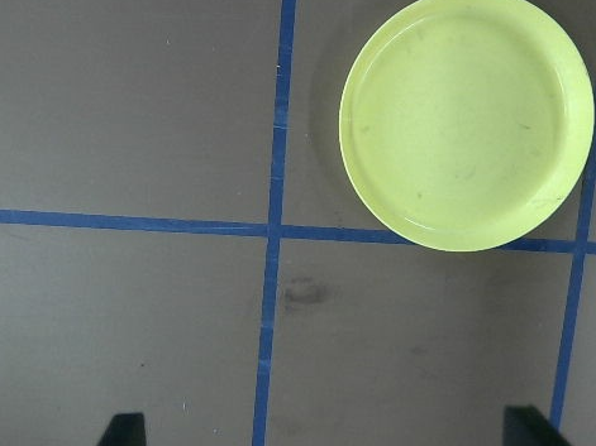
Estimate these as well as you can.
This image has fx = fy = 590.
the point at (x=42, y=3) camera range - 0.392 meters
Distance (the point at (x=218, y=29), the point at (x=42, y=3)) - 0.121 meters
the point at (x=427, y=180) → the point at (x=505, y=142) length - 0.064 meters
the point at (x=349, y=282) depth - 0.448 meters
